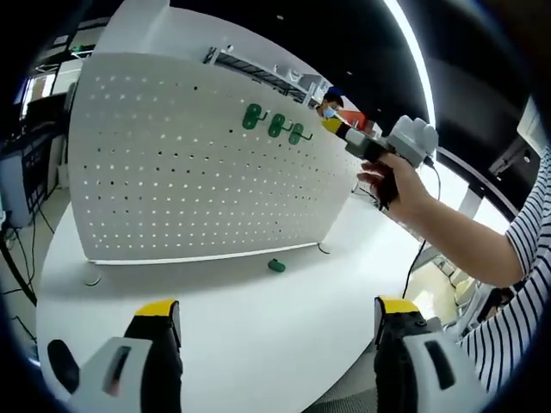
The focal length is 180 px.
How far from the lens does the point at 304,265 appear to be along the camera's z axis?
0.51 meters

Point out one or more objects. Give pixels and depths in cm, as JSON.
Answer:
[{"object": "white perforated mounting plate", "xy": [171, 172], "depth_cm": 24.4}, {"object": "white table", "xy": [259, 335], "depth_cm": 27.5}, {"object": "small green hook", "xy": [275, 266], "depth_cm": 44.3}]

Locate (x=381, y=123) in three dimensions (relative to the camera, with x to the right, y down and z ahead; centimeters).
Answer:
(295.2, -257.3, 401.7)

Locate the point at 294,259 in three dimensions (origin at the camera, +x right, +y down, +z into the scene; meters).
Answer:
(0.053, 0.130, 0.520)

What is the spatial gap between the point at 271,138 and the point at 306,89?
274.9 centimetres

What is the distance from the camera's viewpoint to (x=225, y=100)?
0.737 ft

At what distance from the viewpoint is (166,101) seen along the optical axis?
17.7 centimetres

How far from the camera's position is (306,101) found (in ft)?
7.76

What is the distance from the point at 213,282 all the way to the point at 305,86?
2.98 metres

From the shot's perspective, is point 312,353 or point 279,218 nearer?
point 312,353

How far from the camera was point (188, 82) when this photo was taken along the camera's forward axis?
0.582ft

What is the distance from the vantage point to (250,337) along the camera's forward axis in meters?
0.27

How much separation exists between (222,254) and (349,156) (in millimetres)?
423

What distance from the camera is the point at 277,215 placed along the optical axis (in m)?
0.44

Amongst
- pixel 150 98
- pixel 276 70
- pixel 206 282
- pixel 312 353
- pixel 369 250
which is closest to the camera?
pixel 150 98

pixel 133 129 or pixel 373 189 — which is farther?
pixel 373 189

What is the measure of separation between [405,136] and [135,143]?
38.6cm

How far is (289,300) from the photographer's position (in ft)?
1.24
